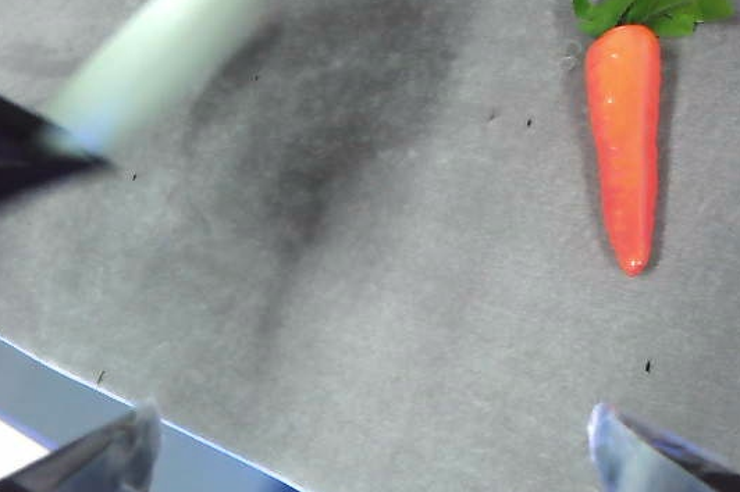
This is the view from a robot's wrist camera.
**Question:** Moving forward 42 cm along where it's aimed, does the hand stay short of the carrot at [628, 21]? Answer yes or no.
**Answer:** No

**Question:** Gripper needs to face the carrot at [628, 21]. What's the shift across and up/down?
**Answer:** 14.0 cm to the right and 9.1 cm up, roughly.

